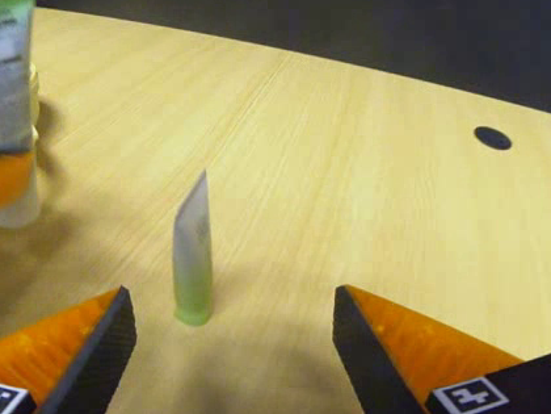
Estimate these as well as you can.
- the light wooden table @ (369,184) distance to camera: 40 centimeters
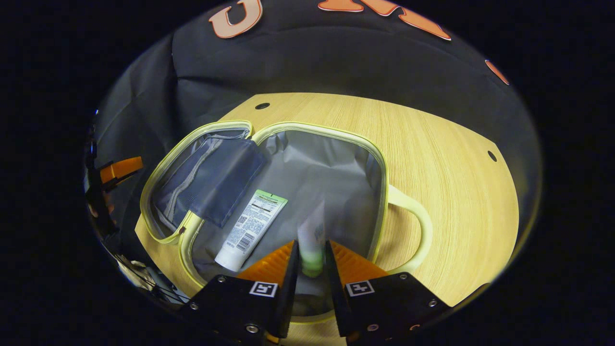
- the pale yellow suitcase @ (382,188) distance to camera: 17 centimeters
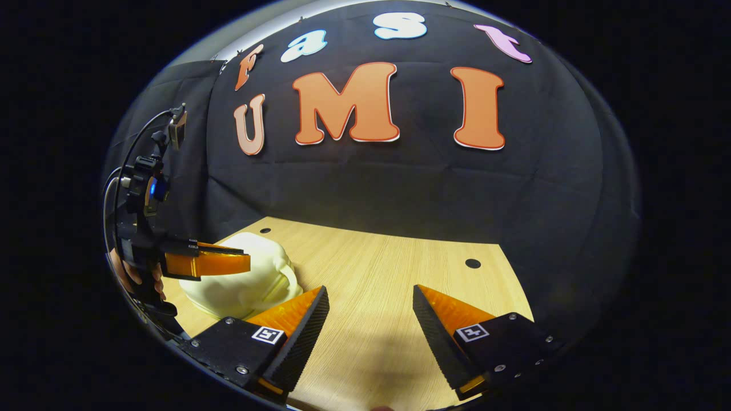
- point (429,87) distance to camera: 39 centimeters
